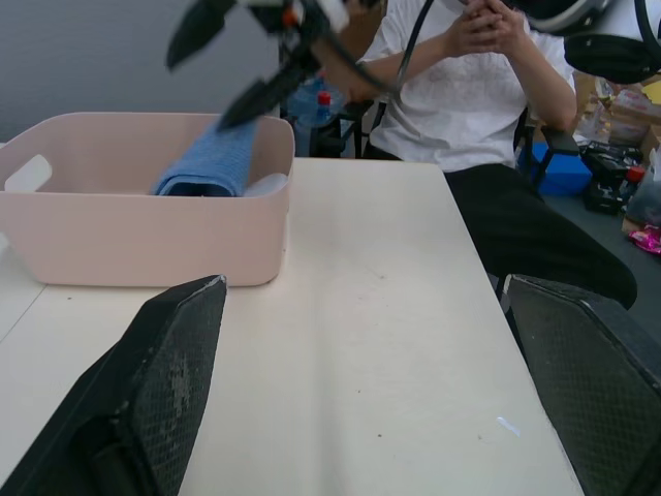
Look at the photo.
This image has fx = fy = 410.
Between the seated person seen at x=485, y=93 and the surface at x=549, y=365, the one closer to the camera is the surface at x=549, y=365.
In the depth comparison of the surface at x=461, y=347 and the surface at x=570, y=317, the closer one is the surface at x=570, y=317.
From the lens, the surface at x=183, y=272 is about 13.6 inches away.
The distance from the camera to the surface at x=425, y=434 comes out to 10.2 inches.
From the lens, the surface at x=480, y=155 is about 39.9 inches away.
